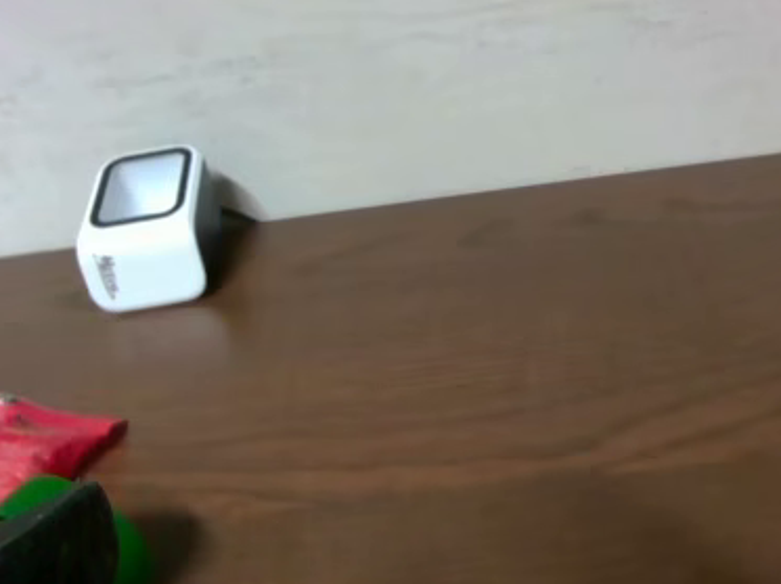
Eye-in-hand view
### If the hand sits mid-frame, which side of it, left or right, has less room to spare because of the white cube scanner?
left

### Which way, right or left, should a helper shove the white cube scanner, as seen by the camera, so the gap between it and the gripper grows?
left

